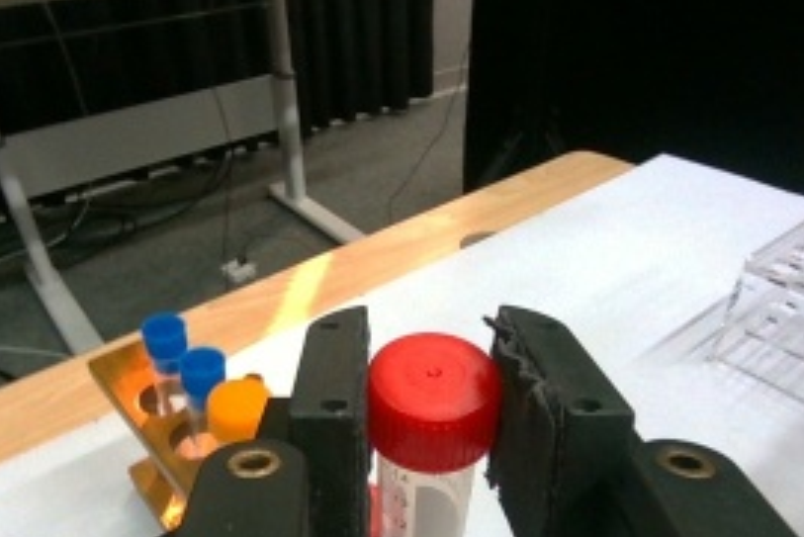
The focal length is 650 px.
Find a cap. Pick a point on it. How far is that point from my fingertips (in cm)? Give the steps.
Where the fingertips would meet: pixel (428, 353), depth ≈ 11.2 cm
Cap: pixel (434, 384), depth ≈ 8.9 cm
Forward = object depth - fingertip depth = 8.9 - 11.2 = -2.3 cm
Right of the fingertips ≈ -0.1 cm
Down from the fingertips ≈ 0.4 cm
Total distance = sqrt(forward^2 + right^2 + down^2) = sqrt((-2.3)^2 + (-0.1)^2 + 0.4^2) = 2.3 cm
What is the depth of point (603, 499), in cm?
7.5
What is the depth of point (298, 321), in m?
0.487
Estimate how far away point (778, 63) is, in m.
0.974
